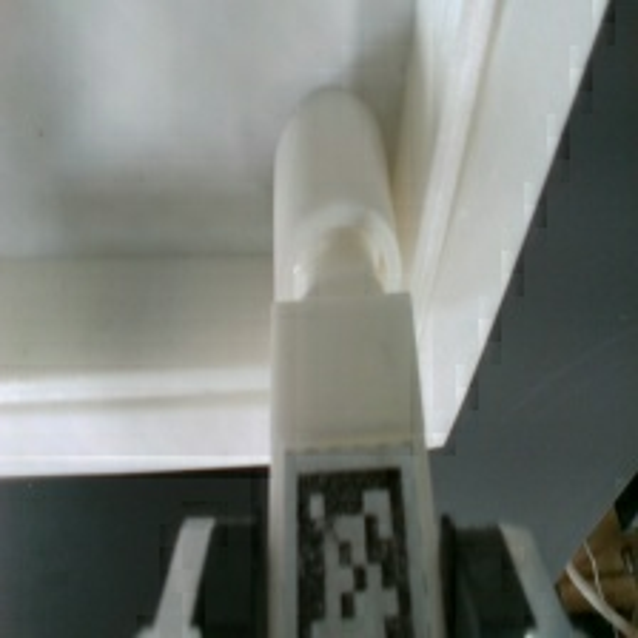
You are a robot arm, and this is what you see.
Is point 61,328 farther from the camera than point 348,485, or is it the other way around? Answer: point 61,328
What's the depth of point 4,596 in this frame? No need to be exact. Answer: 24 cm
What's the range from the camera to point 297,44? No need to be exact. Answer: 12 cm
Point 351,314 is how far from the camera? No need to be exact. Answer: 8 cm
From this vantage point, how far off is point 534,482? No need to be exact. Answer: 24 cm
